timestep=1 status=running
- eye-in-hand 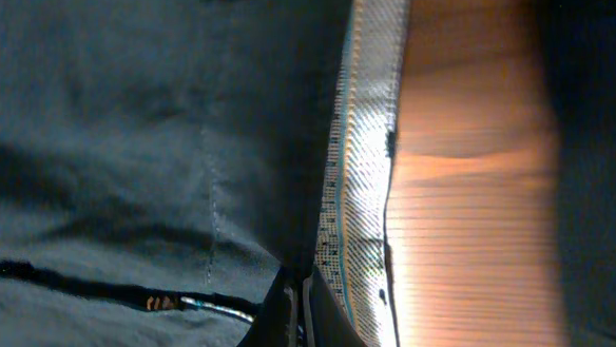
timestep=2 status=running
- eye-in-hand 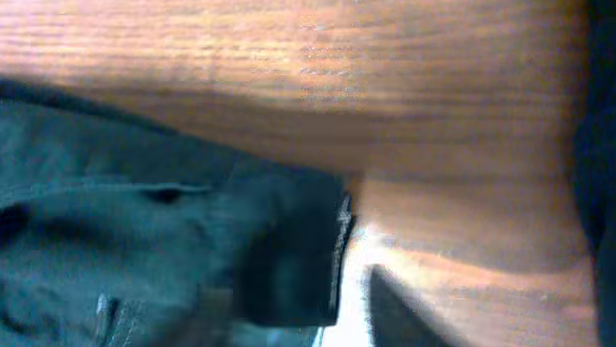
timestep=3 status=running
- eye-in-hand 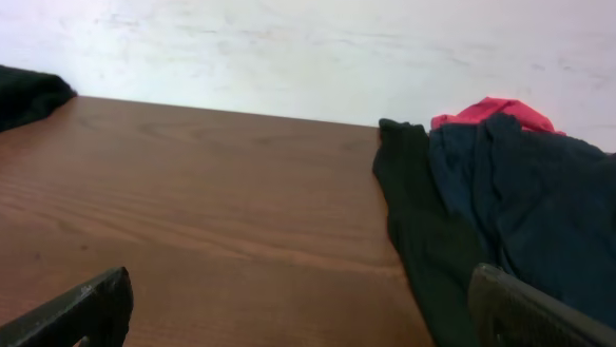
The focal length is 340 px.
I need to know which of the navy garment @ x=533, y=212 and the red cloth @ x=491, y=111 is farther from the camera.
The red cloth

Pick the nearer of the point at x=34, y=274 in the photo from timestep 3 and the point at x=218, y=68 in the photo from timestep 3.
The point at x=34, y=274 in the photo from timestep 3

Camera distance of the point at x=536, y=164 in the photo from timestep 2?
About 14 centimetres

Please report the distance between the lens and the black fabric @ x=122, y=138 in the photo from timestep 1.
About 17 centimetres

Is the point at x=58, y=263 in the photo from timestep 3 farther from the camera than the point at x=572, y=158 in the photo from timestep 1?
Yes

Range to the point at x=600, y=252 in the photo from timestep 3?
About 29 centimetres

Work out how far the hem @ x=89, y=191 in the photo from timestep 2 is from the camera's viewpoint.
About 16 centimetres

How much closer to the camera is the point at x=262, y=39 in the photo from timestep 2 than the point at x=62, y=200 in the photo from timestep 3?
21 centimetres

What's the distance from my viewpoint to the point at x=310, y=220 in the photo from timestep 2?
About 15 centimetres

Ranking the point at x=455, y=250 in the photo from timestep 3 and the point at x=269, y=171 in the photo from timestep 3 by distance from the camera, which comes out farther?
The point at x=269, y=171 in the photo from timestep 3

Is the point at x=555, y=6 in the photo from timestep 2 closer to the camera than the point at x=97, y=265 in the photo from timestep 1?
Yes

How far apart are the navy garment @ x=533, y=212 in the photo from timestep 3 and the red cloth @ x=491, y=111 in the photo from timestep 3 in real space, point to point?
About 27 centimetres

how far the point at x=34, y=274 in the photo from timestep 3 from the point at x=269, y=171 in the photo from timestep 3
About 27 centimetres

